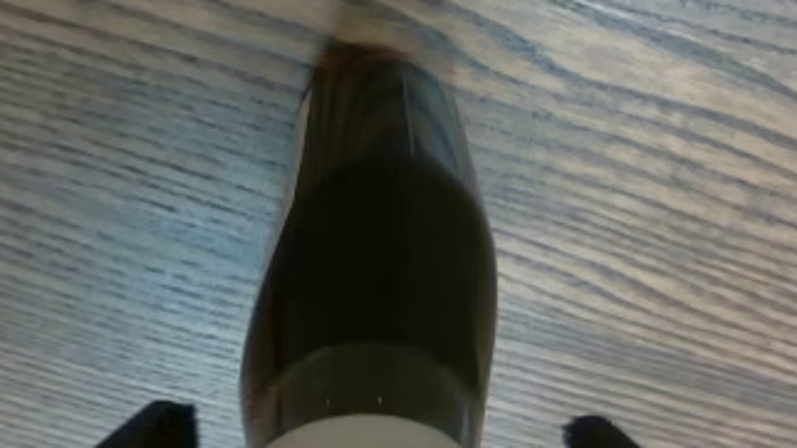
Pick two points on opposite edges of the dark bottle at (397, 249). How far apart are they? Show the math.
True span ≈ 3.0 cm
Edges: (275, 249), (491, 249)
Span in pixels = 491 - 275 = 216 px
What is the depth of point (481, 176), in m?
0.172
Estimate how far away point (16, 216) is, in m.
0.177
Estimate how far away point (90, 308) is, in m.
0.187
